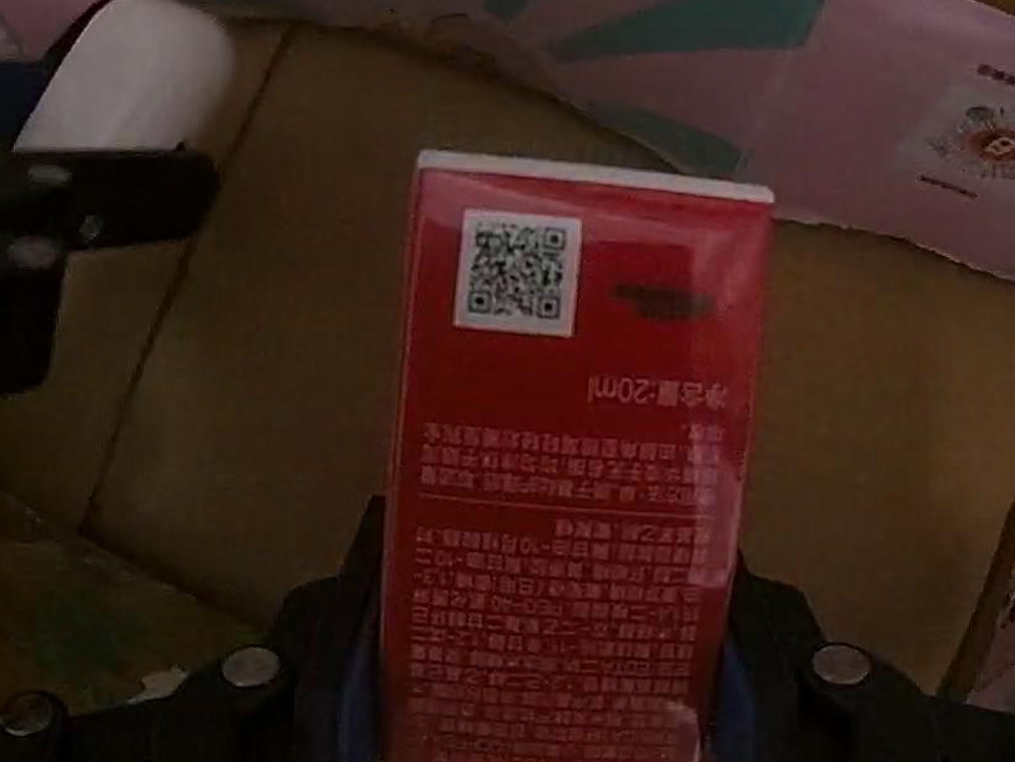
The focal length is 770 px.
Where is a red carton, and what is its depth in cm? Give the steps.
Position in the image: (587, 310)
Endpoints: (386, 533), (733, 563)
Span in the image = √((733 − 386)² + (563 − 533)²) = 348 px
True span ≈ 4.1 cm
Distance from the camera = focal length × true span / span in the image = 770 × 4.1 / 348 = 9.1 cm
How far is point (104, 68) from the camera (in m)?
0.16
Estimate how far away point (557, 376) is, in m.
0.09
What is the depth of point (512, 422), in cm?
8.5
